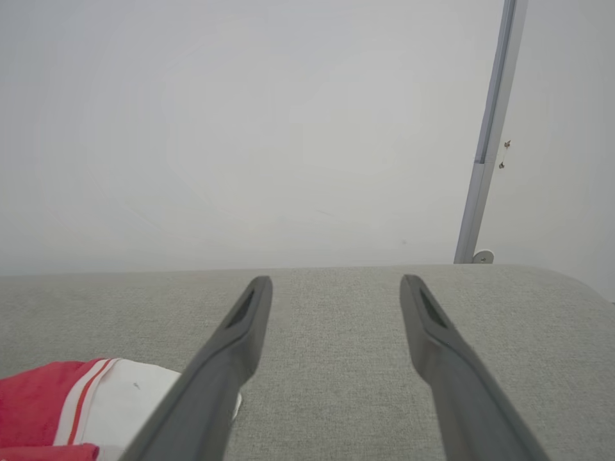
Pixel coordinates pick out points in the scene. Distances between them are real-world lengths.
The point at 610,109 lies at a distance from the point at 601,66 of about 3 inches.
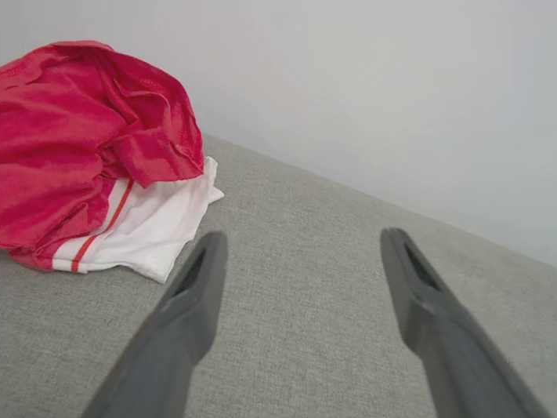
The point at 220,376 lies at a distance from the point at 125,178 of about 6 inches.
